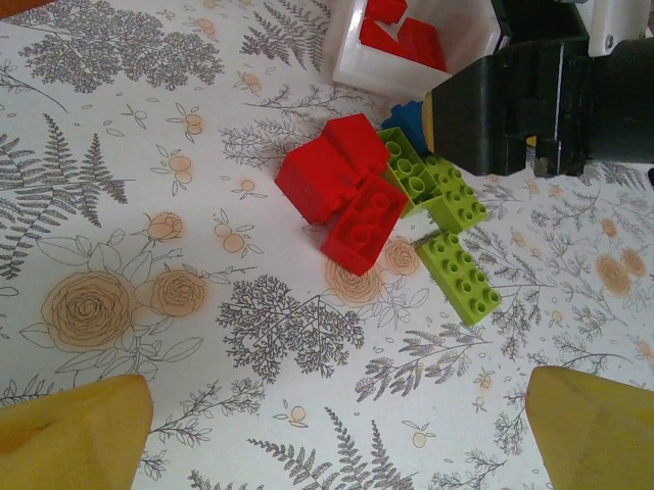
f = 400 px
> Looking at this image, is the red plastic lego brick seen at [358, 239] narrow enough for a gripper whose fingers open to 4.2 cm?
Yep
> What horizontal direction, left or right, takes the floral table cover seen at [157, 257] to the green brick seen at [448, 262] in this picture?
Right
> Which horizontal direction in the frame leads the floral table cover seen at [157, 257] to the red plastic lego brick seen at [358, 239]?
Right
